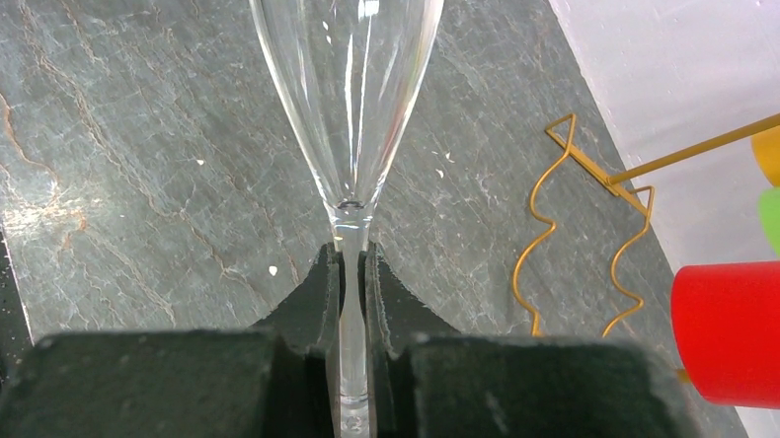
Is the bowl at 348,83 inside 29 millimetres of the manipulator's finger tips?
No.
